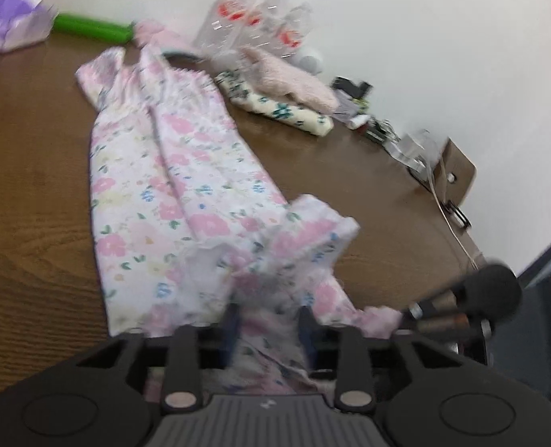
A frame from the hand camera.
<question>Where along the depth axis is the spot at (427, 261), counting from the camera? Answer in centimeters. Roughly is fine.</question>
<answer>43cm</answer>
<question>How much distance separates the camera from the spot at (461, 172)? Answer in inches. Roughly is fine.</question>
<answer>38in</answer>
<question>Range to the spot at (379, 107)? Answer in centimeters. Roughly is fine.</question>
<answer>86cm</answer>
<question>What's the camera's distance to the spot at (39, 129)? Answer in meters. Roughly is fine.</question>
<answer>0.18m</answer>
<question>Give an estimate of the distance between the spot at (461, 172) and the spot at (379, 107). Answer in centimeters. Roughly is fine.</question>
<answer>43cm</answer>
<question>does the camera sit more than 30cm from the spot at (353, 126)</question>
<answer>yes</answer>
